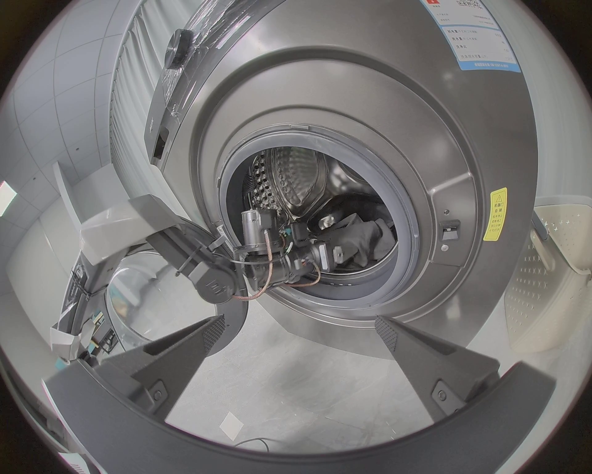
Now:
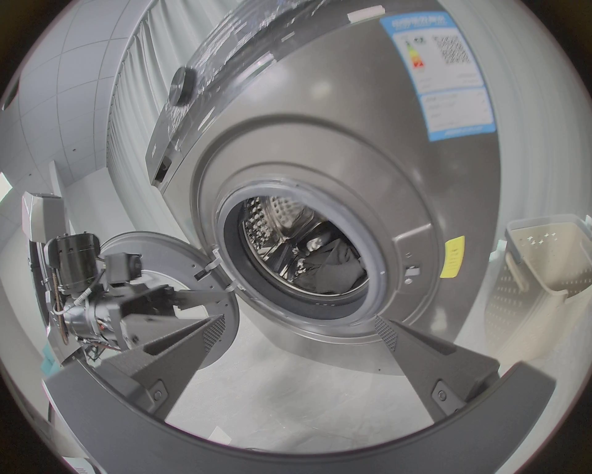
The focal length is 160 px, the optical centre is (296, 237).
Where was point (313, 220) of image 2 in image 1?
[323, 196]
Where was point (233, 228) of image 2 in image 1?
[237, 199]
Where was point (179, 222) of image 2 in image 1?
[181, 200]
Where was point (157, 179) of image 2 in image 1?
[156, 156]
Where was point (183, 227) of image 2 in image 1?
[185, 205]
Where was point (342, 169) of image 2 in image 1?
[364, 104]
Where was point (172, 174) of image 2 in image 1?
[170, 145]
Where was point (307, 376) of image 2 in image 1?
[319, 362]
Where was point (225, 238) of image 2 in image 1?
[228, 209]
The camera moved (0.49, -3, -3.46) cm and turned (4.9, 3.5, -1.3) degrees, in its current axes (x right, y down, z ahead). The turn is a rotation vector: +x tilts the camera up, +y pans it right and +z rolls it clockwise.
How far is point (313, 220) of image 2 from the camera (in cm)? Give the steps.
In image 1: (323, 196)
Lens distortion: small
With the camera's turn undone = (323, 196) rotated by (-4.9, -3.5, 1.3) degrees = (313, 211)
Shift in y = 211 − 220 = -9 px, too small to triangulate
Depth ≈ 52.8 cm
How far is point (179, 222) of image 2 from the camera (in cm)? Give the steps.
In image 1: (181, 200)
Lens distortion: too large to triangulate
Depth ≈ 36.4 cm
